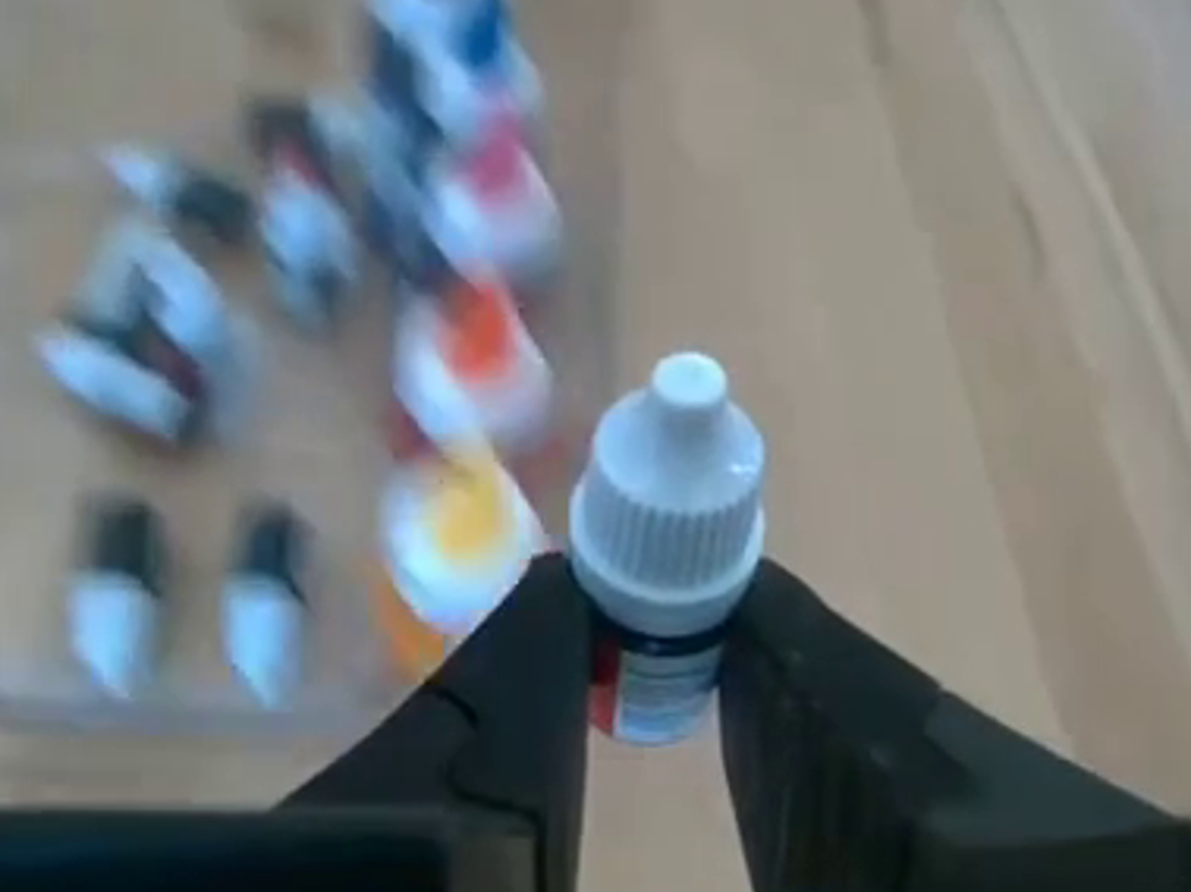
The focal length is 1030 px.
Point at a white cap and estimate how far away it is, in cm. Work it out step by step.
Location: (664, 497)
Opposite edges: (578, 491), (763, 497)
Size in pixels = √((763 - 578)² + (497 - 491)²) = 185 px
Physical size ≈ 1.6 cm
Depth = focal length × physical size / size in pixels = 1030 × 1.6 / 185 = 8.9 cm
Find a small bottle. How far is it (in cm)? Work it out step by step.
Location: (120, 570)
Opposite edges: (111, 695), (119, 497)
Size in pixels = √((119 - 111)² + (695 - 497)²) = 198 px
Physical size ≈ 5.1 cm
Depth = focal length × physical size / size in pixels = 1030 × 5.1 / 198 = 26.5 cm
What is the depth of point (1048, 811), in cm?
5.7
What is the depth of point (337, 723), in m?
0.26
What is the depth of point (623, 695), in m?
0.10
